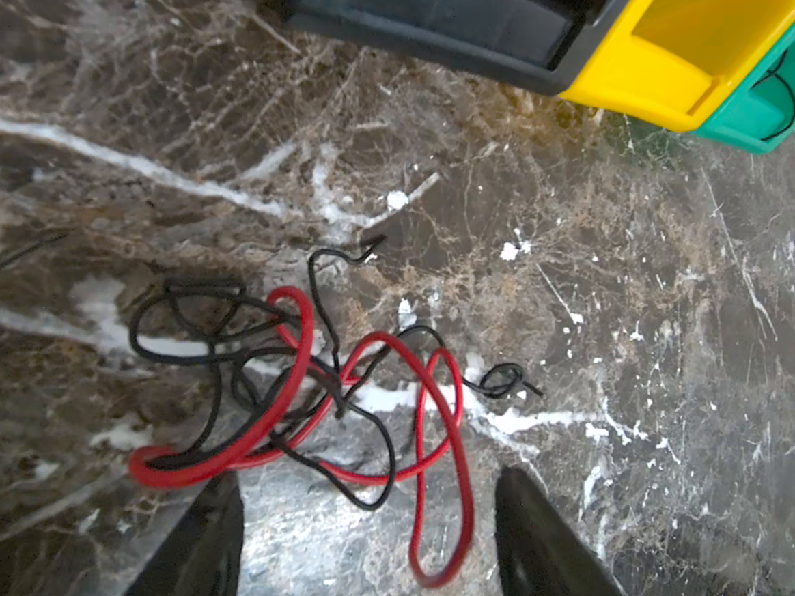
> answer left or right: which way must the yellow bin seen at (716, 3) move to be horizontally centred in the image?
left
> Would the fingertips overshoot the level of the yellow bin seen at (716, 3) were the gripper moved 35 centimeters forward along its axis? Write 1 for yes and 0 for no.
1
